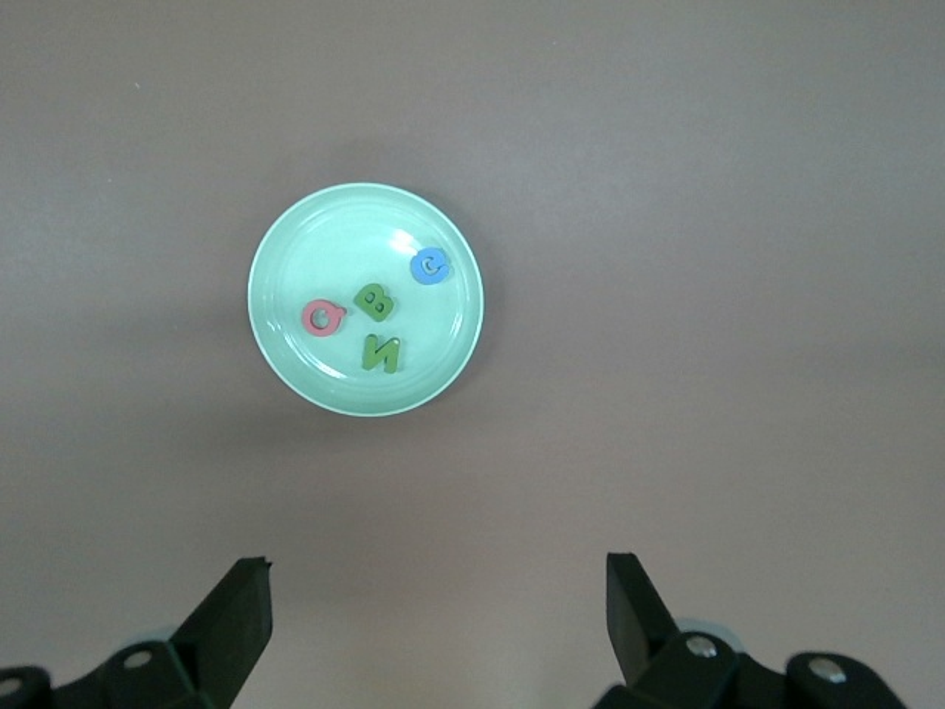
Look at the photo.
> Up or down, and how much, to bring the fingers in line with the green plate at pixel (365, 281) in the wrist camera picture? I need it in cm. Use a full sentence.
In the gripper frame, the vertical correction needed to align with the green plate at pixel (365, 281) is 8.6 cm up.
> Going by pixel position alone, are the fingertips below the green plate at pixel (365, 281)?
Yes.
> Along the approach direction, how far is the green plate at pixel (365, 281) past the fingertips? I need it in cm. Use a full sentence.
Along the tool axis, the green plate at pixel (365, 281) sits beyond the tool tip by 35.0 cm.
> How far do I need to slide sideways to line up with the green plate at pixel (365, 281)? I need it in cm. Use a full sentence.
The left/right displacement of the green plate at pixel (365, 281) relative to the tool tip is 8.3 cm left.
